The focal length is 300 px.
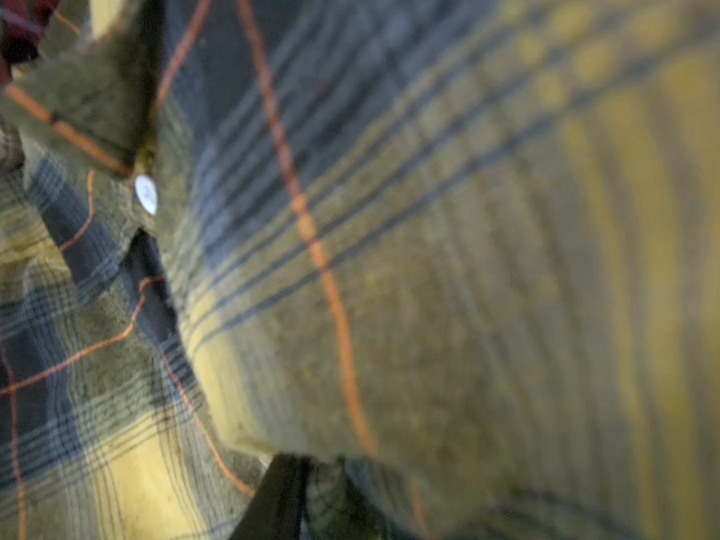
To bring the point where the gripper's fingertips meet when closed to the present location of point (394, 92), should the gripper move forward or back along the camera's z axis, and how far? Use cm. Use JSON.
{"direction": "back", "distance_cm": 5.0}

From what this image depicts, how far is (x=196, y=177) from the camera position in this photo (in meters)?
0.064

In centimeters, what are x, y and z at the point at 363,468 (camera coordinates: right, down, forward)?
(0.0, 4.0, 6.7)

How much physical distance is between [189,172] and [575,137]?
7.1cm

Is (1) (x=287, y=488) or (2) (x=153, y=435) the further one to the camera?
(2) (x=153, y=435)

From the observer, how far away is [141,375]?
0.165 m

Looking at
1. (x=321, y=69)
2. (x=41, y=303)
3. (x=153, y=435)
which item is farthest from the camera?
(x=41, y=303)

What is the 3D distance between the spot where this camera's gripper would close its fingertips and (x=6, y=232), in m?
0.283

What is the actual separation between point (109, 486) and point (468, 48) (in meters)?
0.256

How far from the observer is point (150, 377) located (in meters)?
0.162

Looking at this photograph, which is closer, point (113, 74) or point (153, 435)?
point (113, 74)

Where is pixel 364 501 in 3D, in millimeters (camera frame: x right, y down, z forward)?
(1, 45, 65)

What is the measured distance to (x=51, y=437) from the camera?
17.9 centimetres

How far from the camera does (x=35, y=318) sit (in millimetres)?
192

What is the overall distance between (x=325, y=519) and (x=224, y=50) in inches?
3.44

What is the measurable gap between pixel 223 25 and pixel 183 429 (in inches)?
6.76

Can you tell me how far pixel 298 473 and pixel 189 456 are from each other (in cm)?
12.2

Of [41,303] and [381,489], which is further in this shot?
[41,303]

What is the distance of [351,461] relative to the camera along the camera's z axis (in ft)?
0.222

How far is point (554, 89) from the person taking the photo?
0.042m

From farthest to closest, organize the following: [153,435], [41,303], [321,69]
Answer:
[41,303] → [153,435] → [321,69]

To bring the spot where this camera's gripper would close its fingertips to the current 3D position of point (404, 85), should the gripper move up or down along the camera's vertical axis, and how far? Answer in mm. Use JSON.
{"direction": "up", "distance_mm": 75}

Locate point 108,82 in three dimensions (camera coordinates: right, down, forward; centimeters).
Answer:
(-5.5, -3.8, 6.1)

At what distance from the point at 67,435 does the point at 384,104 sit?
0.849ft

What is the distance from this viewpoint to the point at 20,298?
0.197 m

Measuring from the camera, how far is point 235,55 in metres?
0.053

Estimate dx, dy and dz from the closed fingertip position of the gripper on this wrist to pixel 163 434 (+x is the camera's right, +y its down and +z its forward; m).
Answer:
(-0.101, 0.035, 0.063)
